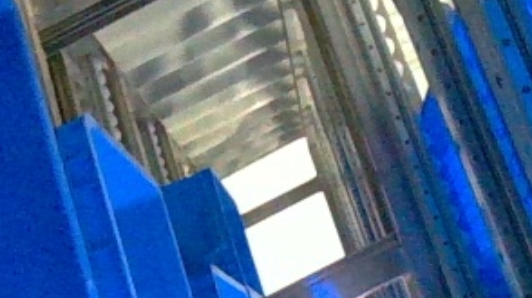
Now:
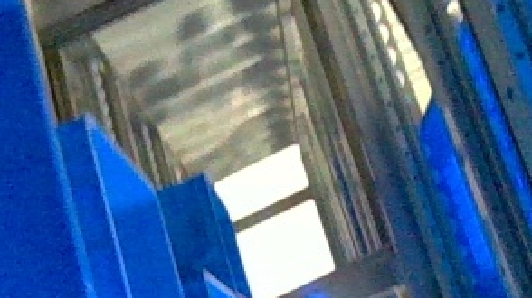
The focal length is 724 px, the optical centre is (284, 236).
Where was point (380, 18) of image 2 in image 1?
[377, 8]
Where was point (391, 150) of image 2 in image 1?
[392, 140]
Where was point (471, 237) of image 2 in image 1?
[473, 224]
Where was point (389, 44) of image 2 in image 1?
[387, 33]
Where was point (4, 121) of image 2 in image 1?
[2, 124]
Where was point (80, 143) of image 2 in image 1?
[80, 144]
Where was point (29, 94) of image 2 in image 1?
[26, 97]
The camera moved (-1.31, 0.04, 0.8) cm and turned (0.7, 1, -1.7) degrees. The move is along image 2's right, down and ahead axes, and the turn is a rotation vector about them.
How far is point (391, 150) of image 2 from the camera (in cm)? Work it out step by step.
Same point in image 1: (392, 140)
Lens distortion: small
Corrected for the turn = (392, 140) rotated by (-0.7, -1, 1.7) degrees = (382, 152)
Disparity in x = 382 - 391 = -9 px, too small to triangulate
Depth by eye ≈ 107.4 cm
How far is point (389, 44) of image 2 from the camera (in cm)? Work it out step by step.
Same point in image 1: (387, 33)
Lens distortion: small
Corrected for the turn = (387, 33) rotated by (-0.7, -1, 1.7) degrees = (380, 46)
Disparity in x = 380 - 389 = -9 px, too small to triangulate
Depth by eye ≈ 106.1 cm
